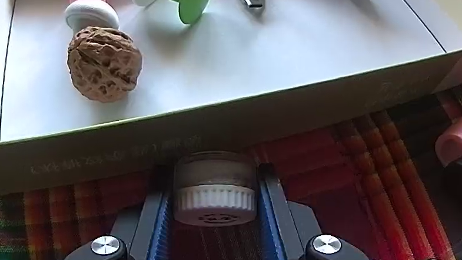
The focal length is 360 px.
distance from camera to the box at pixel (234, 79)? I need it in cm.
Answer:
15.8 centimeters
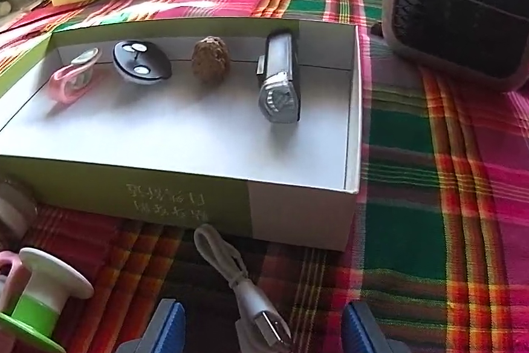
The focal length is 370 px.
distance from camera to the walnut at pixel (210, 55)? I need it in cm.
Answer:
20.2 centimeters
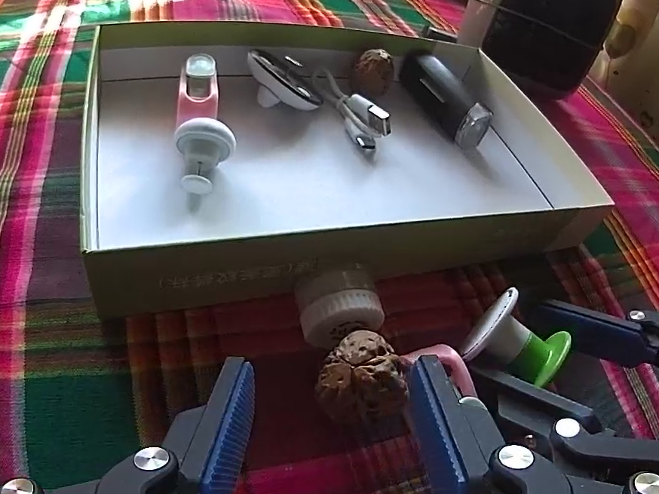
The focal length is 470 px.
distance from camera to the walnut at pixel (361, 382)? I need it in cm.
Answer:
12.2 centimeters
